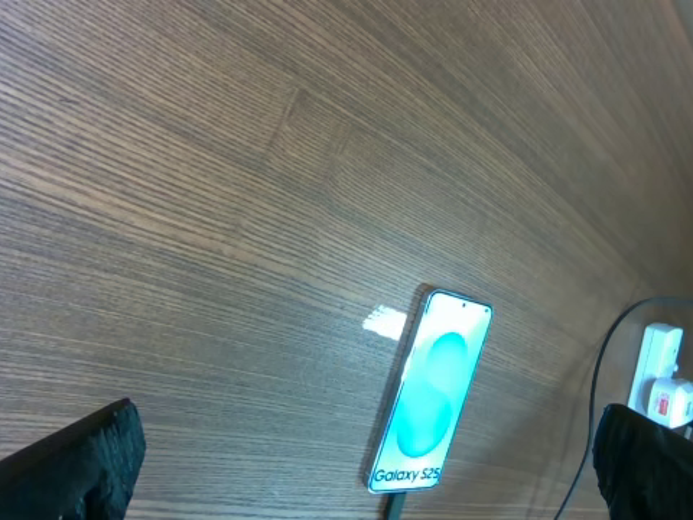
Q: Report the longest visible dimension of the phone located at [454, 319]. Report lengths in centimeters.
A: 14.5 centimetres.
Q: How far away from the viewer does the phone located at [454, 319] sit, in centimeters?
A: I'd estimate 33.1 centimetres.
